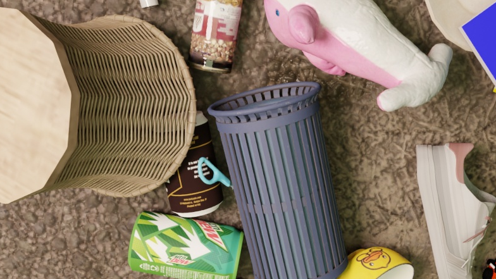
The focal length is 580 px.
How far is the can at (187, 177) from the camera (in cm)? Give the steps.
Edge pixels: (197, 111), (216, 209)
Real size ≈ 13.2 cm
Apparent size = √((216 − 197)² + (209 − 111)²) = 100 px
Distance = focal length × real size ÷ apparent size = 580 × 13.2 ÷ 100 = 76.6 cm
